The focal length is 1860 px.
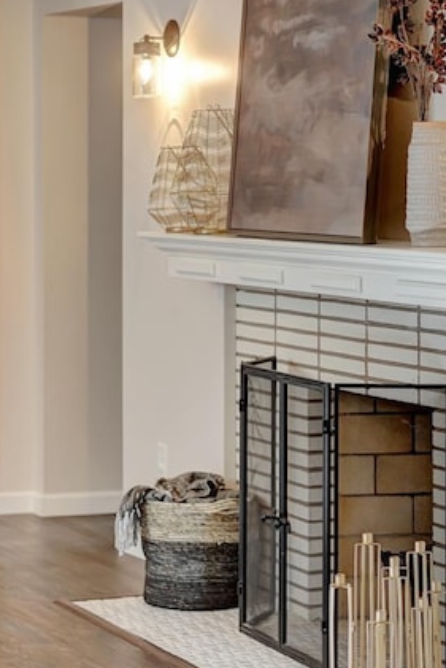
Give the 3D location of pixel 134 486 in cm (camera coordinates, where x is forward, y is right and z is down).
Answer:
(710, -34, 58)

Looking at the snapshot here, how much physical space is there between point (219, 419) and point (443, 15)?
2.03m

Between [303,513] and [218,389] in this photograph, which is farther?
[218,389]

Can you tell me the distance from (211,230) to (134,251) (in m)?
1.00

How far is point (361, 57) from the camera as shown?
5.26 metres

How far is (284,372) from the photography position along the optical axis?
19.8 feet

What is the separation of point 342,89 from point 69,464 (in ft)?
10.5

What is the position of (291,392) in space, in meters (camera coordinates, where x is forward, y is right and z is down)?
(5.43, 0.20, 0.17)

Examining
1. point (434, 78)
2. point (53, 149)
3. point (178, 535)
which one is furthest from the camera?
point (53, 149)

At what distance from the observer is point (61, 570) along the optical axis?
687 cm

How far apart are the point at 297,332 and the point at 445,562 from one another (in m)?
1.08

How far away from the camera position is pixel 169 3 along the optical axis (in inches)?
268

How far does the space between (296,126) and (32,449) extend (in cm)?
297

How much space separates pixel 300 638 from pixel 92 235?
3.07 metres

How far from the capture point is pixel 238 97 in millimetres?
6006

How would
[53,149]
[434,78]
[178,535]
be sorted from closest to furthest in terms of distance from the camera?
[434,78]
[178,535]
[53,149]

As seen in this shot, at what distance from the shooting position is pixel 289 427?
17.8 ft

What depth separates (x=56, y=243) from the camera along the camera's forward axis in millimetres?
8014

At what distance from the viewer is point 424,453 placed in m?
5.24

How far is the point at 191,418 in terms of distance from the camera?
6.76m

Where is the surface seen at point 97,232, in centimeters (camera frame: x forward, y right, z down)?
(808, -54, -44)

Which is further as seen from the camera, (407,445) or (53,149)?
(53,149)

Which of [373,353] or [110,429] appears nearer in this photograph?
[373,353]
